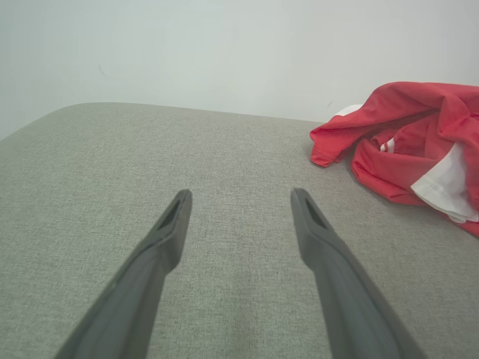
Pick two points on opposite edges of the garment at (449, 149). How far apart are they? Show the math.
Real size ~ 12.9 cm
Edge pixels: (425, 205), (477, 86)
Size in the image = sqrt((477 - 425)**2 + (205 - 86)**2) = 130 px
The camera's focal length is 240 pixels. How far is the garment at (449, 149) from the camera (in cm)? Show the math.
Depth = focal length * real size / size in the image = 240 * 12.9 / 130 = 23.8 cm
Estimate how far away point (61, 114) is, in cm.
41.3
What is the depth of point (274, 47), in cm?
57.8
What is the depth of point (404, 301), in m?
0.19
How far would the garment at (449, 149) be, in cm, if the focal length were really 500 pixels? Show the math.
Depth = focal length * real size / size in the image = 500 * 12.9 / 130 = 49.6 cm
